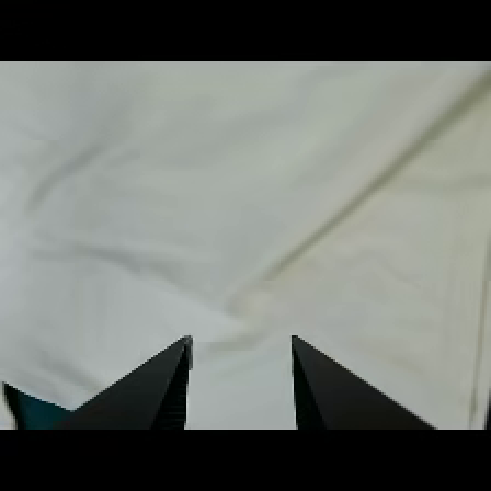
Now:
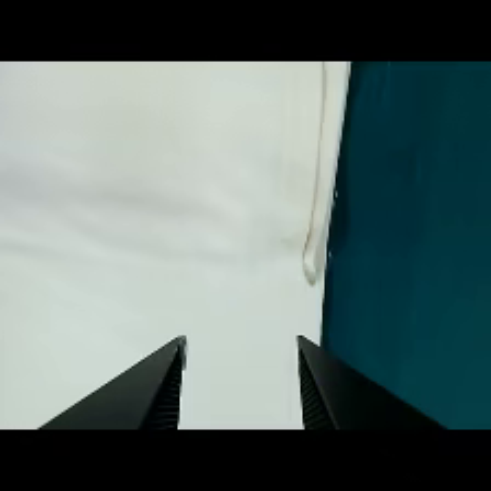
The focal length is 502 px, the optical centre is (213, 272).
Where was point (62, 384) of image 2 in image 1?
[184, 326]
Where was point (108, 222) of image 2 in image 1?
[261, 173]
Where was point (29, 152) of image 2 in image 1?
[206, 103]
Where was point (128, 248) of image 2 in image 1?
[274, 200]
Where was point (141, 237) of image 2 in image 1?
[289, 191]
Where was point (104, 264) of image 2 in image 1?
[248, 213]
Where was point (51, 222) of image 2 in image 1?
[210, 169]
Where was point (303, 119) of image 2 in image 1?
out of view
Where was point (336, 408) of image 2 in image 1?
on the gripper
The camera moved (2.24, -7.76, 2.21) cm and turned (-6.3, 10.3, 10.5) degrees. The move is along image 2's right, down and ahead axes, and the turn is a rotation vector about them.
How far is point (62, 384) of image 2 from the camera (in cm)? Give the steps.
Match in image 1: (184, 326)
Lens distortion: small
Corrected for the turn = (184, 326) rotated by (6.3, -10.3, -10.5) degrees = (98, 284)
Shift in y = 284 - 384 = -100 px
Pixels from centre = 284 - 272 = 12 px
Depth = (focal length * move down - pixels from centre * move ahead) / shift = (502 * (-7.76) - 12 * 2.21) / (-100) = (-3895.52 - 26.52) / (-100) = -3922.04 / (-100) = 39.2 cm
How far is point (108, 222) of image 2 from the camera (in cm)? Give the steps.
Match in image 1: (261, 173)
Lens distortion: small
Corrected for the turn = (261, 173) rotated by (6.3, -10.3, -10.5) degrees = (146, 115)
Shift in y = 115 - 222 = -107 px
Pixels from centre = 115 - 272 = -157 px
Depth = (focal length * move down - pixels from centre * move ahead) / shift = (502 * (-7.76) - (-157) * 2.21) / (-107) = (-3895.52 - (-346.97)) / (-107) = -3548.55 / (-107) = 33.2 cm
